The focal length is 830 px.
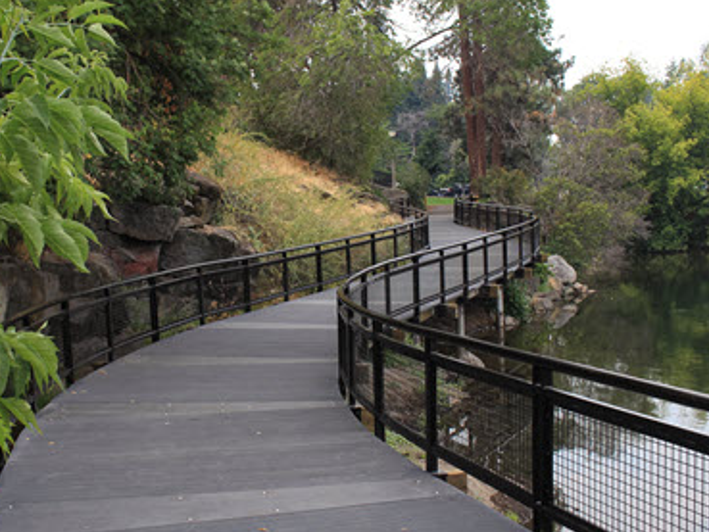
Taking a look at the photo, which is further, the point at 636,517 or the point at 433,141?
the point at 433,141

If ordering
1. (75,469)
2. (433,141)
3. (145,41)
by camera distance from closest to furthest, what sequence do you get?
1. (75,469)
2. (145,41)
3. (433,141)

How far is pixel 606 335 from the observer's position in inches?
1174

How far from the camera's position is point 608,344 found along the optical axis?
93.1ft

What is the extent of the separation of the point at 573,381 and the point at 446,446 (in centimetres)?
2055

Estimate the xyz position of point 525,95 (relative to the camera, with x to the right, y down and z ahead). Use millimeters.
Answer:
(9285, -9347, 46463)

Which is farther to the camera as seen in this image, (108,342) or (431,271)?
(431,271)

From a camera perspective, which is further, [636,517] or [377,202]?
[377,202]

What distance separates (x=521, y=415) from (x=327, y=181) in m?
27.9

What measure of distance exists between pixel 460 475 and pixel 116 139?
438 cm

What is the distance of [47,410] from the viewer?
25.2 ft

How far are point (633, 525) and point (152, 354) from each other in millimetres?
7230

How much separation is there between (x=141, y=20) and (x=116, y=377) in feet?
22.6

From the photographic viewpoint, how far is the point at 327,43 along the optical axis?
2825 cm

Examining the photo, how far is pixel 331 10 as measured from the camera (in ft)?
112

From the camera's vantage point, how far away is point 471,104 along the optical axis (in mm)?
44222

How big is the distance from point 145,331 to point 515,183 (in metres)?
33.8

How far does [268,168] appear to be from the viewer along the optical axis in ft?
82.7

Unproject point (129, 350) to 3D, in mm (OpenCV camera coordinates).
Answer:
(-3220, 1212, 11719)

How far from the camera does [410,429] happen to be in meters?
6.51

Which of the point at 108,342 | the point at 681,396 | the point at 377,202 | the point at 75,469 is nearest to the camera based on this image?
the point at 681,396

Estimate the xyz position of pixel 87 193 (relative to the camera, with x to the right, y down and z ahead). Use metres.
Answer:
(-0.80, -0.22, 2.45)

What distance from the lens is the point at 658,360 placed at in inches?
1044
